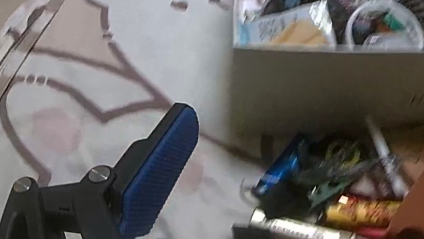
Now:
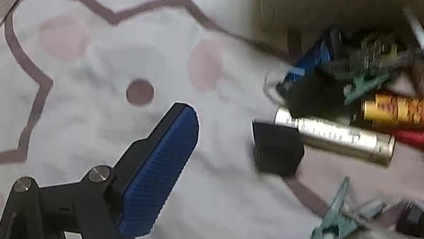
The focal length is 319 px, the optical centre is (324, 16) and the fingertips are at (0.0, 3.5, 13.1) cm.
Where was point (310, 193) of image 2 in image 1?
out of view
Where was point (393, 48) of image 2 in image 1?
[355, 155]
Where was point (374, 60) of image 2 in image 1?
[337, 169]
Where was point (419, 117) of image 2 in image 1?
[376, 218]
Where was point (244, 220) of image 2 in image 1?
out of view
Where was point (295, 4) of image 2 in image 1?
[266, 117]
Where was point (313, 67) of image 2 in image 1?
[283, 176]
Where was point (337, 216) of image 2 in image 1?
out of view
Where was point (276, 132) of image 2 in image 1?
[252, 234]
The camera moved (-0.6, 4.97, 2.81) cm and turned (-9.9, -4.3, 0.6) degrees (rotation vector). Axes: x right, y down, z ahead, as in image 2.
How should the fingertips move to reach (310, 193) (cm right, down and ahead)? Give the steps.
In image 1: out of view, so can't triangulate
Depth by eye ≈ 16.9 cm
Right of the camera ≈ -0.8 cm
Down from the camera ≈ 10.5 cm
Offset = (right, down, depth) − fingertips = (-0.8, 10.5, 16.9) − (0.0, 3.5, 13.1) = (-0.8, 7.0, 3.8) cm
Would the fingertips close on that exact spot? no
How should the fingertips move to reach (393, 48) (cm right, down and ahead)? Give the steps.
In image 1: (355, 155)
Lens distortion: too large to triangulate
Depth by eye ≈ 25.1 cm
Right of the camera = (x − centre x) × depth ÷ focal length = (393 − 324) × 25.1 ÷ 319 = 5.4 cm
Down from the camera = (y − centre y) × depth ÷ focal length = (48 − 16) × 25.1 ÷ 319 = 2.5 cm
Offset = (right, down, depth) − fingertips = (5.4, 2.5, 25.1) − (0.0, 3.5, 13.1) = (5.4, -1.0, 12.0) cm
Would the fingertips close on that exact spot? no
